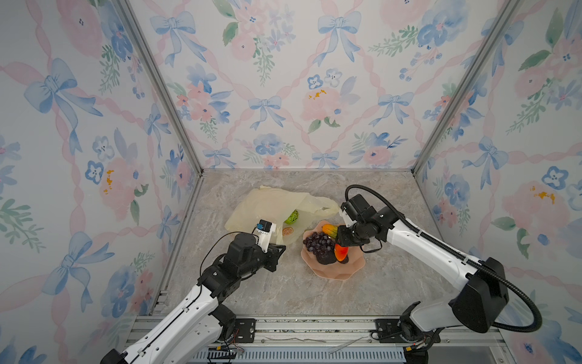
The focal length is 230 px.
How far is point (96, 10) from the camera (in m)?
0.63
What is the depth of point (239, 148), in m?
1.17
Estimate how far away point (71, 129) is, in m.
0.54
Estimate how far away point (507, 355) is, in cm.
72.7
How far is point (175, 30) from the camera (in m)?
0.78
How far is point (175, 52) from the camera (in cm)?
83.2
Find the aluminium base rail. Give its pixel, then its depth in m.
(358, 339), 0.744 m
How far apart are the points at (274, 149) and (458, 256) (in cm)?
91.9
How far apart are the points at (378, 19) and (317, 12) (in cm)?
21.0
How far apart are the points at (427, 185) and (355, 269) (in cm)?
68.0
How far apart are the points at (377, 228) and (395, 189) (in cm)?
68.2
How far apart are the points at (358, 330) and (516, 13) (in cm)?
114.5
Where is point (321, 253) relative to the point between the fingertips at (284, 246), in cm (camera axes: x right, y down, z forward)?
13.6, 4.9, 9.8
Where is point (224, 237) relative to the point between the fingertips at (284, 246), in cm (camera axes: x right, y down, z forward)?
-16.4, -5.6, -12.5
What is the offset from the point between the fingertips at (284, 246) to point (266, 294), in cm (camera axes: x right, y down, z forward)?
-7.0, 19.3, 7.0
